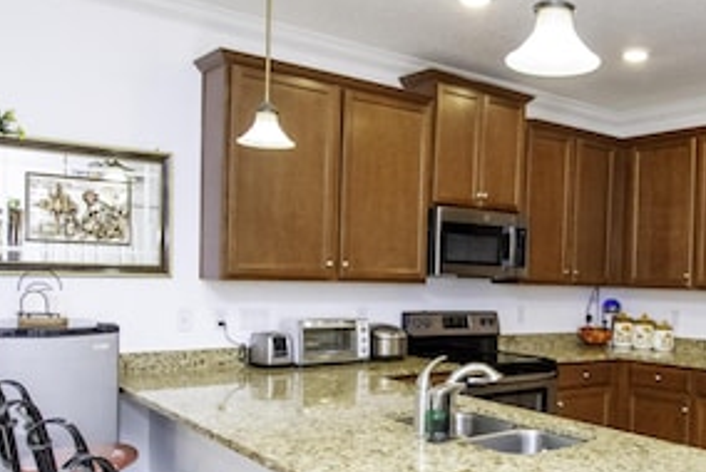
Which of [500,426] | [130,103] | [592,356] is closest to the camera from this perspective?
[500,426]

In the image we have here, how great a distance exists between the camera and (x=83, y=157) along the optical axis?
357 centimetres

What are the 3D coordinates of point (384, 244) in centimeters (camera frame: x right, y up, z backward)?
(19, -5, -396)

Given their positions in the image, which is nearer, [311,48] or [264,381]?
[264,381]

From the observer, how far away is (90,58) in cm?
361

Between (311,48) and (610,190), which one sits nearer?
(311,48)

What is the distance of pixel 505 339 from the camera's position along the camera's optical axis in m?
4.78

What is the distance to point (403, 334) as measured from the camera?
4109 mm

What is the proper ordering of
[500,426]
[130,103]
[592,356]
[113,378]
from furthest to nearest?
[592,356]
[130,103]
[113,378]
[500,426]

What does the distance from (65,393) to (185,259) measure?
0.95 m

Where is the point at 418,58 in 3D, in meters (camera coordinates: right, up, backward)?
(0.41, 1.01, -4.31)

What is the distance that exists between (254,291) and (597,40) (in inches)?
86.6

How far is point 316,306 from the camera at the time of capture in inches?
163

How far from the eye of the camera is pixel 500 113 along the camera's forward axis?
4.32 meters

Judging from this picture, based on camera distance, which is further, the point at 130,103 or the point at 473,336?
the point at 473,336

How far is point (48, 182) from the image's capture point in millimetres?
3500

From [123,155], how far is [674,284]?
331 cm

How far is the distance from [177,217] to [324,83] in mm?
969

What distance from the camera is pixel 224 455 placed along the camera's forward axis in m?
2.75

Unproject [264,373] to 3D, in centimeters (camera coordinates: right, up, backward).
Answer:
(-39, -66, -357)

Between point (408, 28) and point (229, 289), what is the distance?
160cm

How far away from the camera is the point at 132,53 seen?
3703mm

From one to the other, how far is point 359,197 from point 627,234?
2135 millimetres
